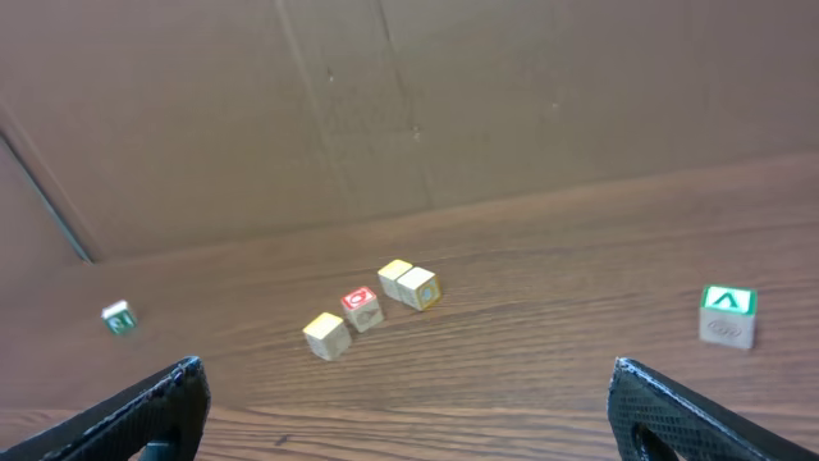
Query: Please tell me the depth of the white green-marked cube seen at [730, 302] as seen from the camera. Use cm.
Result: roughly 27.8 cm
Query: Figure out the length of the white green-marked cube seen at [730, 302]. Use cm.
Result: roughly 4.1 cm
